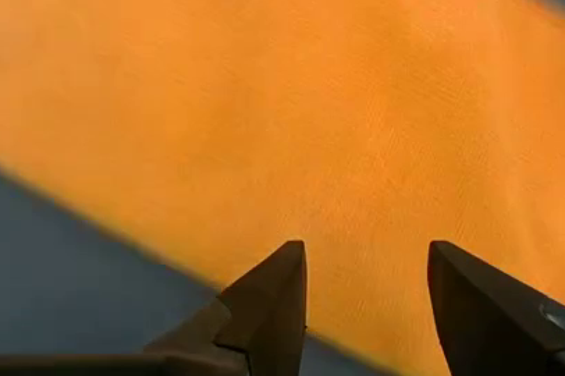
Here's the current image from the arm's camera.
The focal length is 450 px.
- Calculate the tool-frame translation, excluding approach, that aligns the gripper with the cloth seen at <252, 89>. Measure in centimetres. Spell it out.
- Left by four centimetres, then up by three centimetres.
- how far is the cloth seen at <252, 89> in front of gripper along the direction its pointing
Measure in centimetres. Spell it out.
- Six centimetres.
